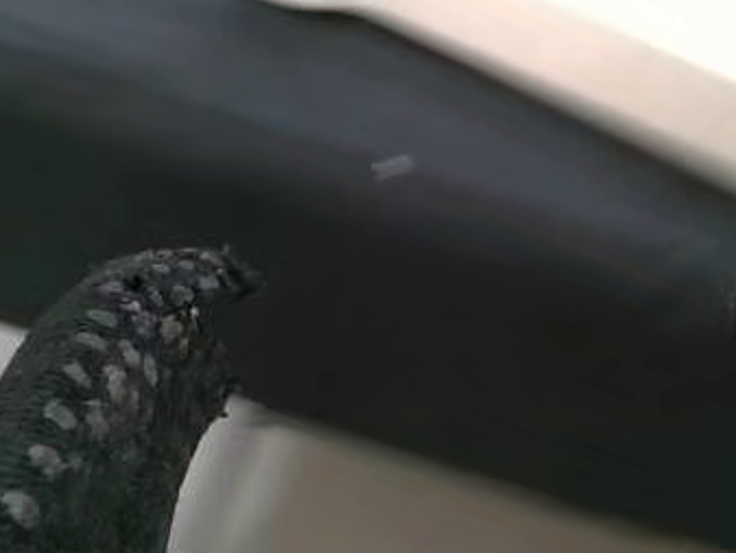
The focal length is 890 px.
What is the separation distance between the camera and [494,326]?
0.805ft

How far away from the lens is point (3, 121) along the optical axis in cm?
25.8

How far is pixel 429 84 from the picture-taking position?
0.891 ft

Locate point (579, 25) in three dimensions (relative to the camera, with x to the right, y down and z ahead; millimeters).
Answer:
(65, -77, 259)

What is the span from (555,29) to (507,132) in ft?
0.12

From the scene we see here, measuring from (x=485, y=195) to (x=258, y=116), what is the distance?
0.07 metres

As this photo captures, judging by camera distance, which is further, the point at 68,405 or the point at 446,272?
the point at 446,272

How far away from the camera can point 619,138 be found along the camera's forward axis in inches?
10.61

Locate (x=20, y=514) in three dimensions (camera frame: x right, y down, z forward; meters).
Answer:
(-0.023, 0.016, 0.059)

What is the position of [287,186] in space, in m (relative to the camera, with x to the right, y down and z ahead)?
(-0.022, -0.025, 0.242)

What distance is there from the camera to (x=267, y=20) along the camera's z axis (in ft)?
0.93

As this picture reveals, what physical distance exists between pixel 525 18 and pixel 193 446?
21.0 centimetres

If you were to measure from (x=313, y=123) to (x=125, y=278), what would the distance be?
0.564 ft

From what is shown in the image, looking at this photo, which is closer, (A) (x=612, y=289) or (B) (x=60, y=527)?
(B) (x=60, y=527)

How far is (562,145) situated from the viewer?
25.9cm

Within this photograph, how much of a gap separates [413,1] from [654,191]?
97 mm

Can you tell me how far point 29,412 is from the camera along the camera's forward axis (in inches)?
2.58

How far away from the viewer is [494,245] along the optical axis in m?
0.24

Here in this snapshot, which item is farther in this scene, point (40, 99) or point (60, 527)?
point (40, 99)

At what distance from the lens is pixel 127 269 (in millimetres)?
84
